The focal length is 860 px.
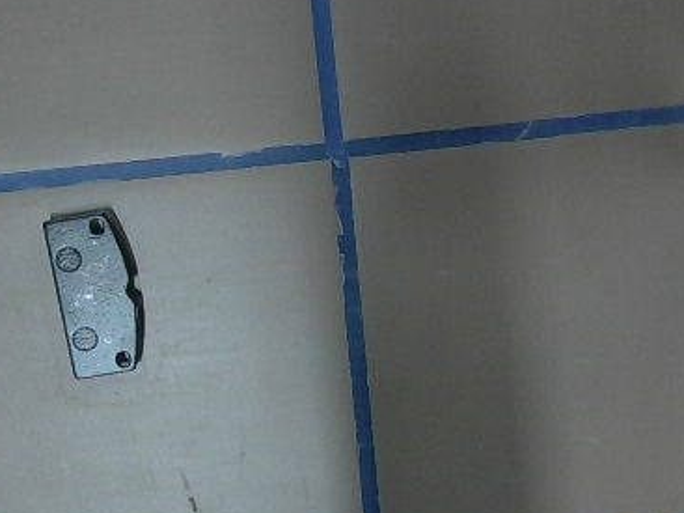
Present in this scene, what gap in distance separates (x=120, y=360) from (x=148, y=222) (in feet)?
0.255

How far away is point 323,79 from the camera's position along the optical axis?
0.467 m

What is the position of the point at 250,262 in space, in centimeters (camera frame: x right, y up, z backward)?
(-5.1, -0.3, -47.7)

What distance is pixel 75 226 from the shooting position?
1.513 feet

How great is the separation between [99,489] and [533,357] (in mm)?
260

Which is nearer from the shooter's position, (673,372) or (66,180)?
(66,180)

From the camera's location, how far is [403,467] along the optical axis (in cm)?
49.8

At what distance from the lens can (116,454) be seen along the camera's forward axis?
19.17 inches

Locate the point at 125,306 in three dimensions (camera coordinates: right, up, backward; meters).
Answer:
(-0.118, -0.028, -0.468)

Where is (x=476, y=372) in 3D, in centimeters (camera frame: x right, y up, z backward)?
(7.6, -6.6, -49.3)

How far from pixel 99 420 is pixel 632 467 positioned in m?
0.309

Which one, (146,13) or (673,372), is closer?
(146,13)

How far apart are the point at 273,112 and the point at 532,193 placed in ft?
0.490

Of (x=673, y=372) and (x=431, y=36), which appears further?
(x=673, y=372)

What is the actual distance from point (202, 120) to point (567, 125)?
199 millimetres

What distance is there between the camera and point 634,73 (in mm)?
476

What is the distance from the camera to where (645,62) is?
0.476 m

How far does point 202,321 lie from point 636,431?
258mm

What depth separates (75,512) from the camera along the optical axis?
490 mm

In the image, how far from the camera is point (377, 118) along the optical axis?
0.471 m

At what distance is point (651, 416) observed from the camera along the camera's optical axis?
1.648 feet
